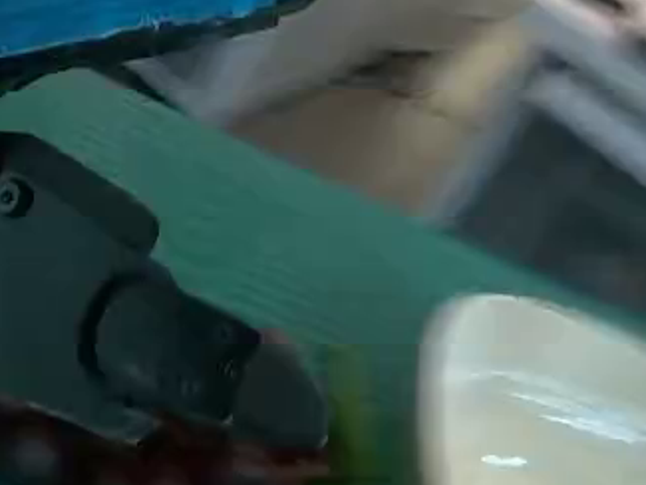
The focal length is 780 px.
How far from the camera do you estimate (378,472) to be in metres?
0.326

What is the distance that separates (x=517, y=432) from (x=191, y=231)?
7.02 inches

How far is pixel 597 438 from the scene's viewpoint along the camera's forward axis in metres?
0.390

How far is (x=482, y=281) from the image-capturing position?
1.640ft

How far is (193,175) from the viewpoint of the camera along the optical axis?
0.414 m

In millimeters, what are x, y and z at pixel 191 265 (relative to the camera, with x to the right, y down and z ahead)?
(-60, 10, 358)

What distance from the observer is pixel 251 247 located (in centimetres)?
39.6

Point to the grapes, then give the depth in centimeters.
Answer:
(118, 472), 22.3 centimeters

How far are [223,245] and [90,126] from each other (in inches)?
3.65

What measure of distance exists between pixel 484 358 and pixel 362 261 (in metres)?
0.110

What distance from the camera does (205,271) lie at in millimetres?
360

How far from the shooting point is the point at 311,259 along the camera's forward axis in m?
0.417

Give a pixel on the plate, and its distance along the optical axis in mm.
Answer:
(627, 472), 393 mm

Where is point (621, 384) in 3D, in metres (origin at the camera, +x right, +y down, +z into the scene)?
(0.147, 0.070, 0.393)

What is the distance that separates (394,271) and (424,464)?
193mm

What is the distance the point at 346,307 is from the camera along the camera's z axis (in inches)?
15.82
